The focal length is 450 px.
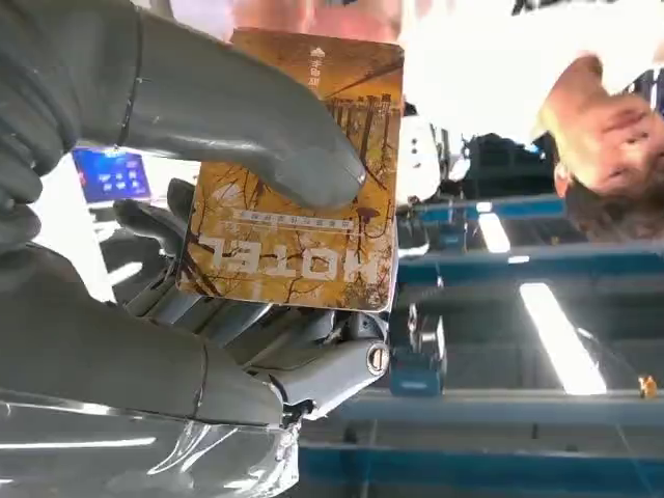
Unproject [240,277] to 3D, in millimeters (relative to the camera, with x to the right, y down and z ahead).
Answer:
(-23, 7, 117)

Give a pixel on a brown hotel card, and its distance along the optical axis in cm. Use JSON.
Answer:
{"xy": [292, 246], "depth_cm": 11.8}

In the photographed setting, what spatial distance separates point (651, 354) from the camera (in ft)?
9.36

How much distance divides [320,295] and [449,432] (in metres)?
2.47

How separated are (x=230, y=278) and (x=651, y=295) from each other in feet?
13.31

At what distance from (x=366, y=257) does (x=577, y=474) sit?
2255 mm

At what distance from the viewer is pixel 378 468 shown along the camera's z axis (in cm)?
210.5

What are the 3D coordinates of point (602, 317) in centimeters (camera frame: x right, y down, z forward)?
(200.5, 51.2, 322.4)

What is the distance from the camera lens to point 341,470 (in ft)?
7.06

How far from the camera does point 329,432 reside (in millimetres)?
2464

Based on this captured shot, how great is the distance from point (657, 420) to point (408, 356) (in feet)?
3.96

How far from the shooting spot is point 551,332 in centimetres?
277.9

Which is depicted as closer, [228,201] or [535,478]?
[228,201]

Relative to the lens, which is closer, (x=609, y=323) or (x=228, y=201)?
(x=228, y=201)

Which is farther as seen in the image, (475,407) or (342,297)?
(475,407)

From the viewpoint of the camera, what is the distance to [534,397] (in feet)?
7.15

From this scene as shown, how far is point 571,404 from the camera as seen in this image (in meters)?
2.11

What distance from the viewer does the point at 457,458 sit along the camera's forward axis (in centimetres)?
198.7
